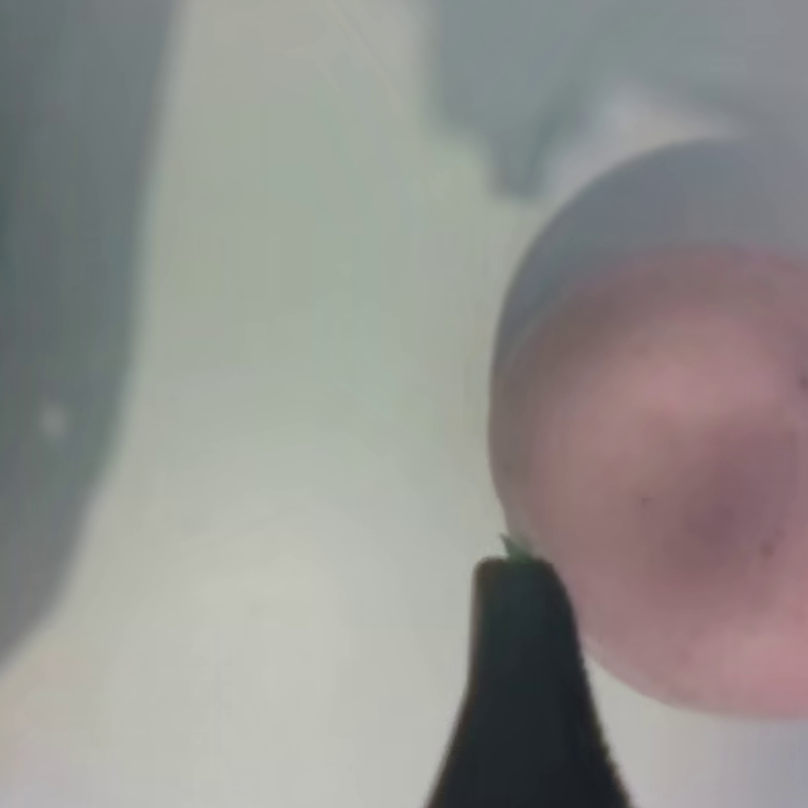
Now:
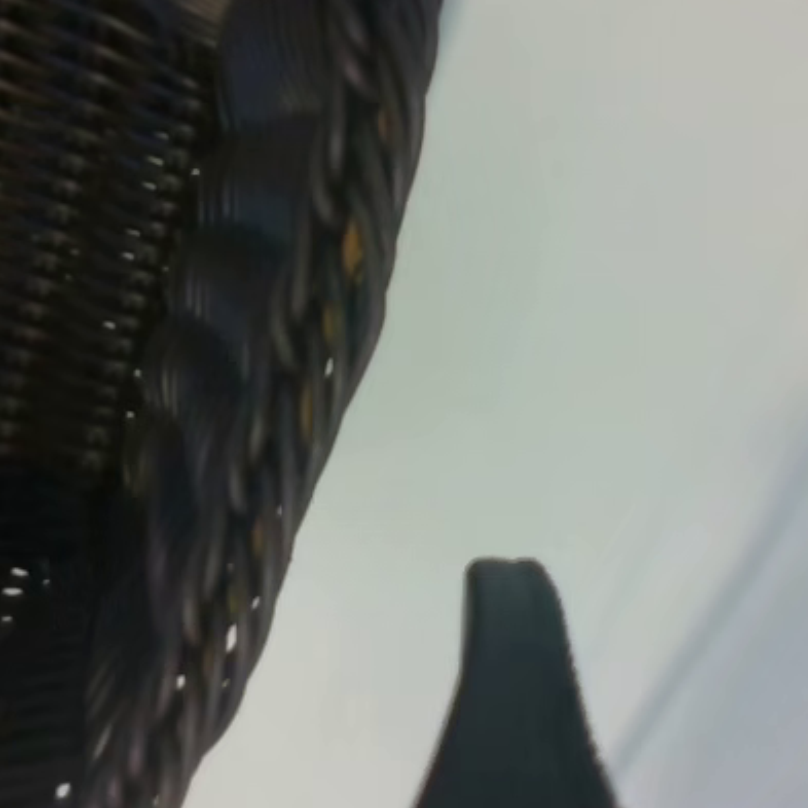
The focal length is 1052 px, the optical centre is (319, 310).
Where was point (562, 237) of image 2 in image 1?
[396, 225]
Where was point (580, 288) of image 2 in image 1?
[436, 294]
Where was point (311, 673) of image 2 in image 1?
out of view
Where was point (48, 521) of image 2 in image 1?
out of view
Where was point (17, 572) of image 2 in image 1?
out of view
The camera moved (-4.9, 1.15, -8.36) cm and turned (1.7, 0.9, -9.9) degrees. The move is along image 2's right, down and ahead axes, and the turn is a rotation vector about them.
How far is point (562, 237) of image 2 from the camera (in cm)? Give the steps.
Match in image 1: (396, 225)
Lens distortion: small
Without the rotation = (396, 225) rotated by (-1.7, -0.9, 9.9) degrees = (390, 269)
Disparity in x = 390 - 562 = -172 px
Pixels from centre = 390 - 319 = 71 px
Depth = (focal length * move right - pixels from centre * move ahead) / disparity = (1052 * (-4.9) - 71 * (-8.36)) / (-172) = (-5154.8 - (-593.56)) / (-172) = -4561.24 / (-172) = 26.5 cm
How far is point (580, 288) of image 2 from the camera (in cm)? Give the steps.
Match in image 1: (436, 294)
Lens distortion: small
Without the rotation = (436, 294) rotated by (-1.7, -0.9, 9.9) degrees = (418, 344)
Disparity in x = 418 - 580 = -162 px
Pixels from centre = 418 - 319 = 99 px
Depth = (focal length * move right - pixels from centre * move ahead) / disparity = (1052 * (-4.9) - 99 * (-8.36)) / (-162) = (-5154.8 - (-827.64)) / (-162) = -4327.16 / (-162) = 26.7 cm
